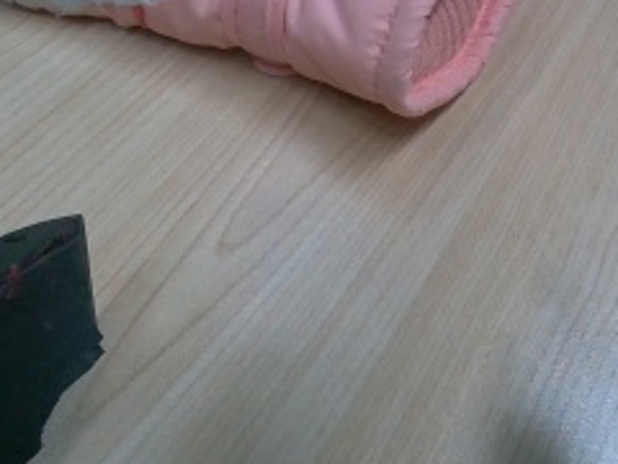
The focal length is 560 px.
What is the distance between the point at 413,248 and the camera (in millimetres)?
137

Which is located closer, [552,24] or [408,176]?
[408,176]

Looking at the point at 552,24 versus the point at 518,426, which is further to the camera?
the point at 552,24

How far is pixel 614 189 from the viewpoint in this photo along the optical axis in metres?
0.144

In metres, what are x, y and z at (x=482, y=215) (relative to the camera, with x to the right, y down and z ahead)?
(0.044, -0.004, 0.142)

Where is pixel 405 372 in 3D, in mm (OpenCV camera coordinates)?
(20, 30, 119)

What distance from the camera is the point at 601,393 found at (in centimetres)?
11.4

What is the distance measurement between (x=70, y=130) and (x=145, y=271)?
61 millimetres

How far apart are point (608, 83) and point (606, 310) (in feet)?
0.262

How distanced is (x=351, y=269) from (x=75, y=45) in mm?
132

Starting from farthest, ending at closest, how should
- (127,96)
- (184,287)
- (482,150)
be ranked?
(127,96) > (482,150) > (184,287)

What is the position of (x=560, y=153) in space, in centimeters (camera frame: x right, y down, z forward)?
(6.9, -2.2, 15.3)

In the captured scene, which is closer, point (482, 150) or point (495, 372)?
point (495, 372)

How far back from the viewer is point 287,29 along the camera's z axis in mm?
154

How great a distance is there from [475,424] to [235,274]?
2.47 inches

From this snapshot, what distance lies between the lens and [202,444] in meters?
0.113

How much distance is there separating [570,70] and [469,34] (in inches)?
1.34

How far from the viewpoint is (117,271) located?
13.8cm

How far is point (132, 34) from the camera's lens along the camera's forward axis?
0.196 meters

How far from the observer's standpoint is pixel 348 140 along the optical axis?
0.524 ft

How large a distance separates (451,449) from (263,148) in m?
0.093

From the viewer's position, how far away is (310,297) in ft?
0.429

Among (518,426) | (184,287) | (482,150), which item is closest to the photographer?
(518,426)
